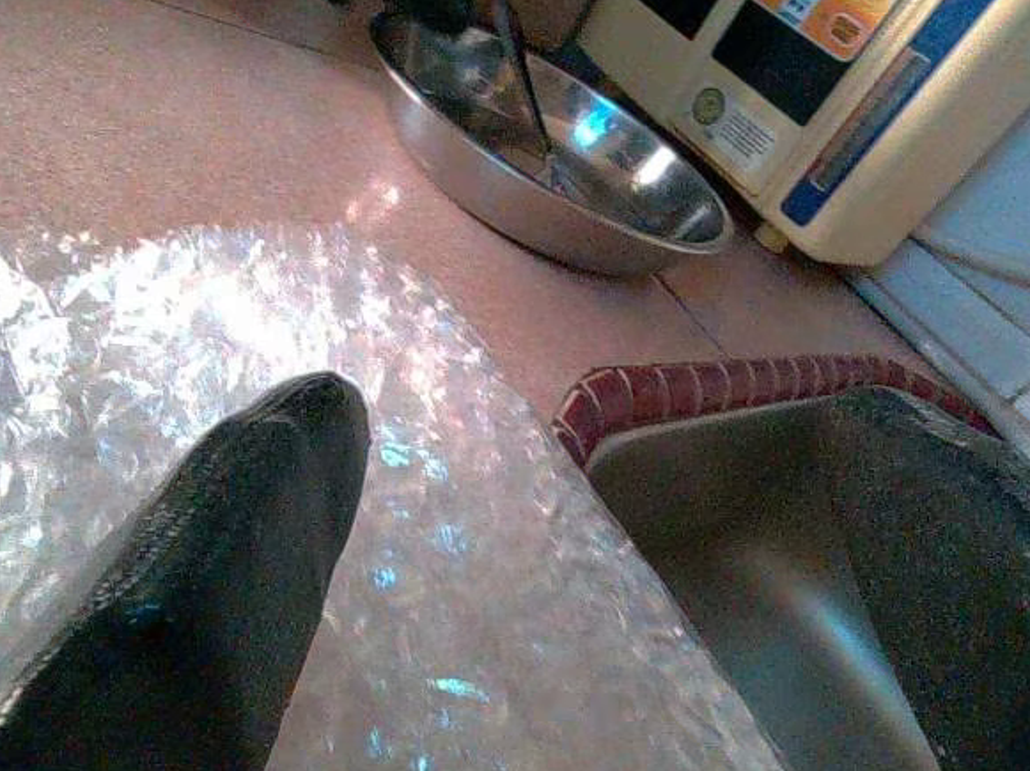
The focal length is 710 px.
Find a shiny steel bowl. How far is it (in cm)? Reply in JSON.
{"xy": [623, 169], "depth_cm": 35.3}
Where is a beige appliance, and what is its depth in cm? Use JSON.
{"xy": [842, 87], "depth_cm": 33.3}
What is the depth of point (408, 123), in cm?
25.6
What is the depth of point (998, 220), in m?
0.429
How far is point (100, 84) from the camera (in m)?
0.200
